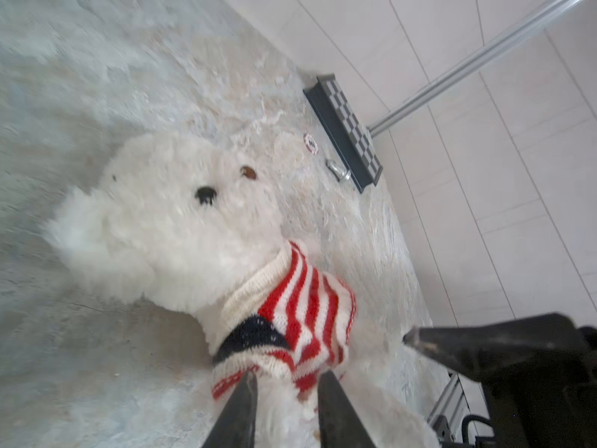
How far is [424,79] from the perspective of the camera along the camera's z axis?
75.4cm

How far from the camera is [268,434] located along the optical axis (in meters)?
0.111

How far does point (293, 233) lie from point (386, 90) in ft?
2.009

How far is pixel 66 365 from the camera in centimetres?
13.7

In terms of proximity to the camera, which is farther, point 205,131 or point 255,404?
point 205,131

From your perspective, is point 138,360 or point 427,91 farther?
point 427,91

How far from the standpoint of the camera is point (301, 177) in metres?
0.417

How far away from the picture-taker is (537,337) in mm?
127

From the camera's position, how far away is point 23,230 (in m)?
0.145

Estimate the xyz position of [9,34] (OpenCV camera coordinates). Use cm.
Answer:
(-20.9, -12.9, 17.8)

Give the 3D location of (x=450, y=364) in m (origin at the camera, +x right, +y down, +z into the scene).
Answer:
(0.093, 0.081, 0.152)

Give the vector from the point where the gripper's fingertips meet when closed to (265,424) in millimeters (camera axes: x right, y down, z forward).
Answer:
(-10, 32, 21)

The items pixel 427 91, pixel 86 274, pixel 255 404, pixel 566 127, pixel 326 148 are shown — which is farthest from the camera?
pixel 427 91

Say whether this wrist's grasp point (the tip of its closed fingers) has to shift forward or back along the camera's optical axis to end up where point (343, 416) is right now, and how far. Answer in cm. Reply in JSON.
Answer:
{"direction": "back", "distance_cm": 2.5}

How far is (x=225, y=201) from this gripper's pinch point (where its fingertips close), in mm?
98

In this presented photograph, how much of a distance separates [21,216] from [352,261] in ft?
1.350

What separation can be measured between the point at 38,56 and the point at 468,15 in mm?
788

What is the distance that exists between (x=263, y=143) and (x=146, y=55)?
0.161 metres

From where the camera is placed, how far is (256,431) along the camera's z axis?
11.0 cm

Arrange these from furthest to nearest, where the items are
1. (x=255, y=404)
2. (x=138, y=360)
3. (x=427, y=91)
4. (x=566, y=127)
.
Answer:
(x=427, y=91), (x=566, y=127), (x=138, y=360), (x=255, y=404)

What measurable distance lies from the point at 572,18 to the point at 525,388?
2.818 feet

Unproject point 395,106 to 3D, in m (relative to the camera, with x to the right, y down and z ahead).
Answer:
(0.305, -0.344, 0.831)

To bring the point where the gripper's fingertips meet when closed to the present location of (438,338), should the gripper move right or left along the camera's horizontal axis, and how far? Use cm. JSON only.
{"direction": "right", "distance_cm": 8.0}

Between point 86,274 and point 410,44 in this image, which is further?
point 410,44

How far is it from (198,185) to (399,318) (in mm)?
504

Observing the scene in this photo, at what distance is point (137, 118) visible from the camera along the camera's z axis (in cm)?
23.1

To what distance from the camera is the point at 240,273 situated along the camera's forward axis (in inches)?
6.15
